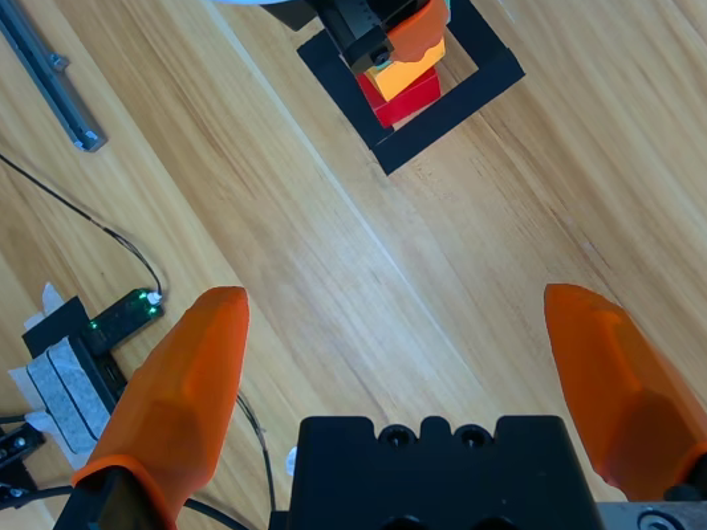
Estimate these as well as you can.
How far is it from the spot at pixel (612, 217) over to the spot at pixel (98, 114)? Give it in cm.
=> 34.4
How far from the camera would you say the spot at pixel (338, 212) is? Give it in cm.
=> 33.3
Distance of the spot at pixel (98, 114) from the lens? Give it in cm.
=> 36.8
